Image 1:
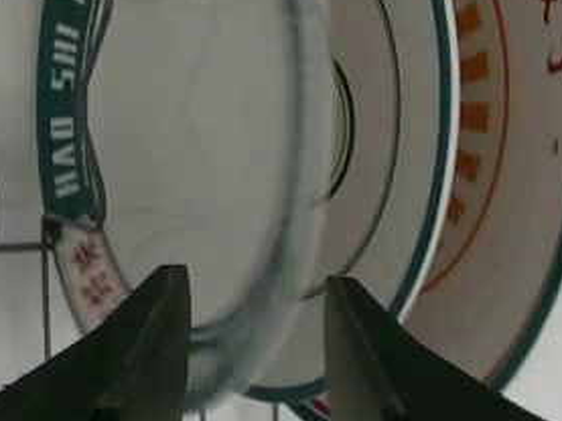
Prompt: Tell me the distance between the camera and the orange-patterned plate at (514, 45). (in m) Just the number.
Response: 0.175

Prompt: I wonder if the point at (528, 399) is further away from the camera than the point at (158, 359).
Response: Yes

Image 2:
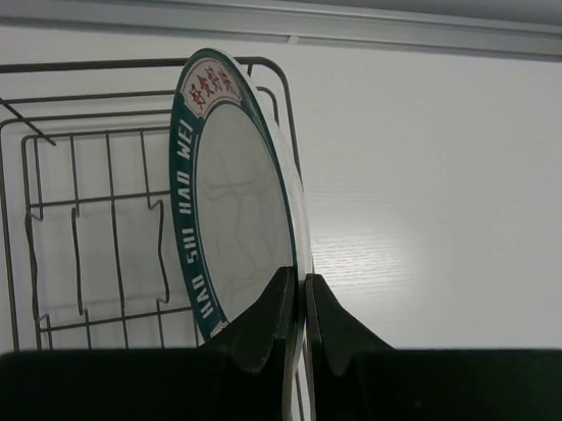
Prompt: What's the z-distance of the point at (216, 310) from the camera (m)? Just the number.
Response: 0.245

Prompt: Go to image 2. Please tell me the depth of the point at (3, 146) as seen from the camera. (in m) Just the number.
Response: 0.387

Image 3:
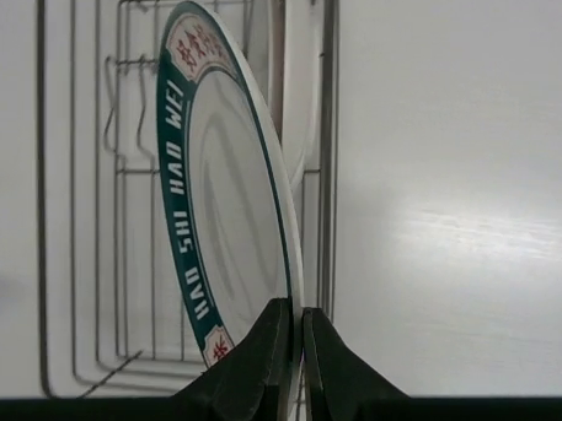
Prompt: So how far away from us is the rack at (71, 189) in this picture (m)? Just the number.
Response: 0.533

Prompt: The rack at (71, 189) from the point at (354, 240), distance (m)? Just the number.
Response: 0.308

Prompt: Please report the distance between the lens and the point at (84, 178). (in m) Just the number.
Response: 0.531

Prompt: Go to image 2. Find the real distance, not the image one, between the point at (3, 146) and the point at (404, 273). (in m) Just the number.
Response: 0.414

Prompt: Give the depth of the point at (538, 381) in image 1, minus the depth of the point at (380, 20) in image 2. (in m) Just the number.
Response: -0.076

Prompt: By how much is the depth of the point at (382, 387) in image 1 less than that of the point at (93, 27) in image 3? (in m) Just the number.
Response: 0.439

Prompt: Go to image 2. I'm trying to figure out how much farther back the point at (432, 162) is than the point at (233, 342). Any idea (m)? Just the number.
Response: 0.364

